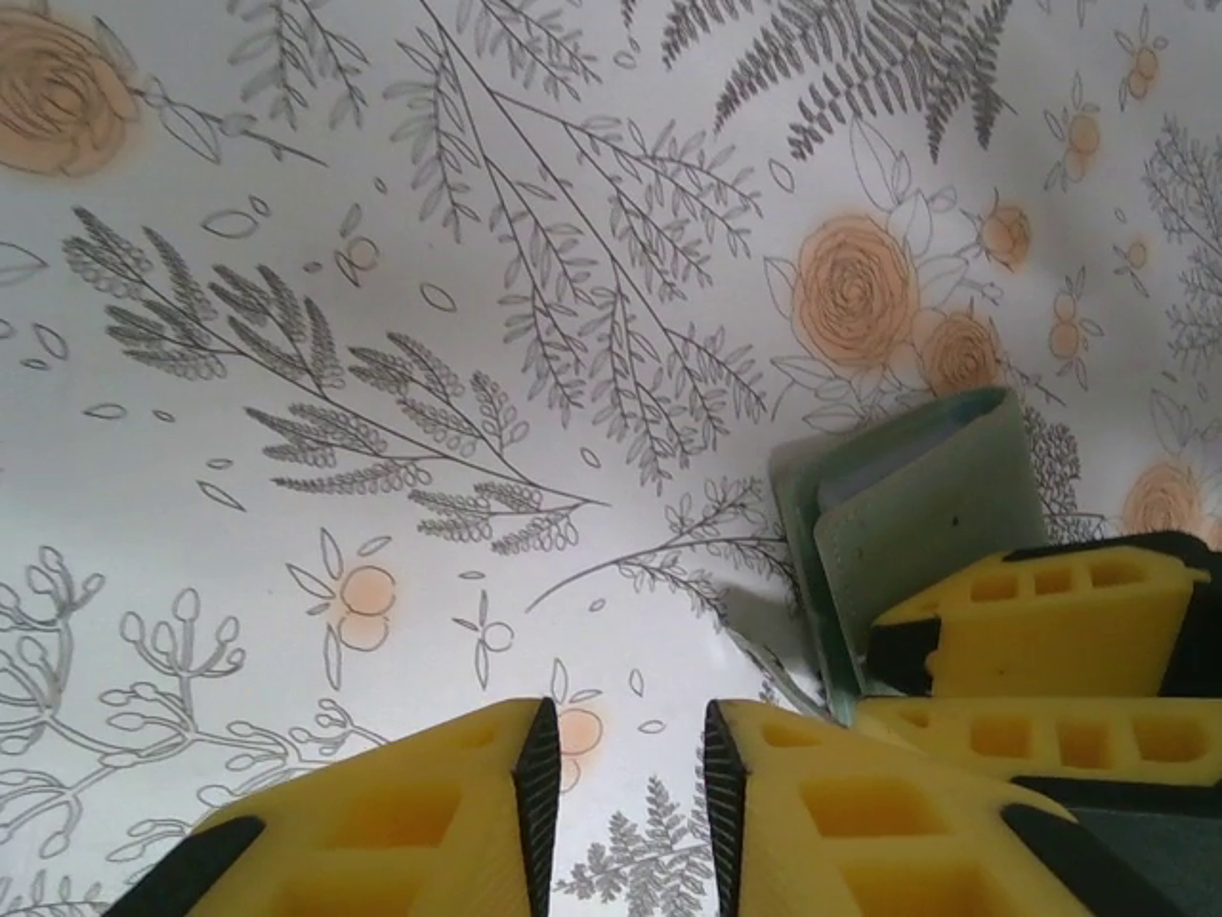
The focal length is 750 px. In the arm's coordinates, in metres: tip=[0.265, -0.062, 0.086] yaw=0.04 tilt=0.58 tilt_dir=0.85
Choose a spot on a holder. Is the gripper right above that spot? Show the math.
Holder: at (915, 516)
Where the gripper would land: (490, 606)
Gap right in the image ≈ 0.101 m
Gap up in the image ≈ 0.015 m
Image right, in the arm's axes = (cos(yaw), sin(yaw)) = (cos(0.04), sin(0.04)) = (0.999, 0.040)
Image up, in the arm's axes = (-sin(yaw), cos(yaw)) = (-0.040, 0.999)
Move = gap right * image right + gap up * image up = 0.101 * (0.999, 0.040) + 0.015 * (-0.040, 0.999) = (0.100, 0.019) m
Goal = tip + move = (0.265, -0.062) + (0.100, 0.019) = (0.365, -0.043) m
Length of the move = sqrt(0.100^2 + 0.019^2) = 0.102 m
Lined up (within 0.02 m)? 0.102 >= 0.02, so no
